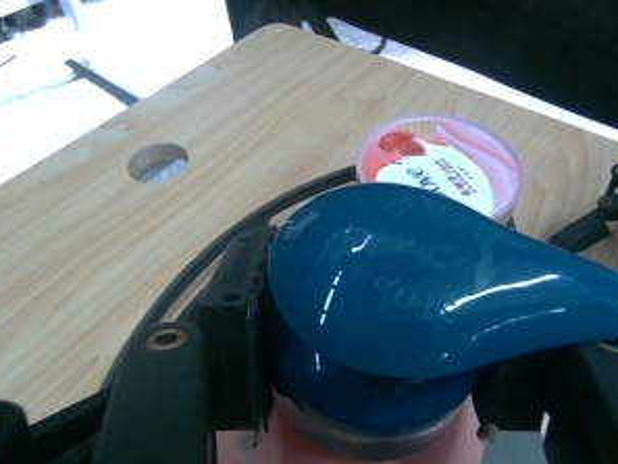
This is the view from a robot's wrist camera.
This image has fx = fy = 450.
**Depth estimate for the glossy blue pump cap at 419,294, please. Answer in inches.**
I'd estimate 2.8 in.

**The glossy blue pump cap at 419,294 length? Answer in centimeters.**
About 5.4 cm, I think.

